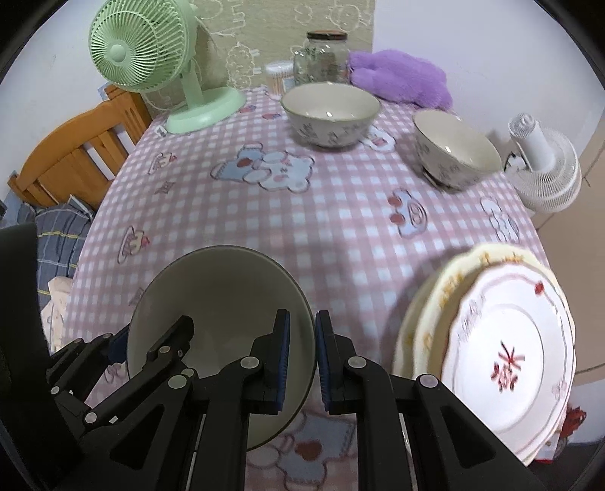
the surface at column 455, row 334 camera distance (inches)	4.9
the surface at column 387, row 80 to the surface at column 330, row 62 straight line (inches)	4.7
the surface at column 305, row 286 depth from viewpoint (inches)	8.1
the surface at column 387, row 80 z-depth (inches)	13.0
